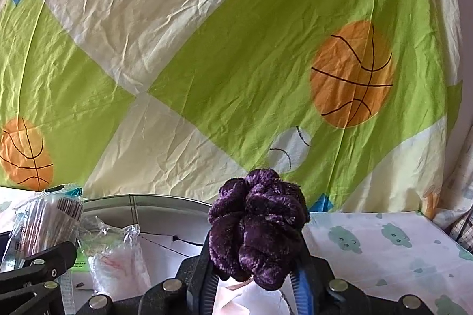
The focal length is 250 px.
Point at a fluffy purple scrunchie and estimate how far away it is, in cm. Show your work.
Position in the image: (260, 213)
Edge pixels: (212, 205), (301, 247)
Size in pixels = sqrt((301 - 212)**2 + (247 - 205)**2) = 98 px
Physical size ~ 4.5 cm
Distance from the camera = focal length * physical size / size in pixels = 250 * 4.5 / 98 = 11.5 cm
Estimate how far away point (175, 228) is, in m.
0.276
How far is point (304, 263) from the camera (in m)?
0.093
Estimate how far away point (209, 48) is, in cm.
29.2
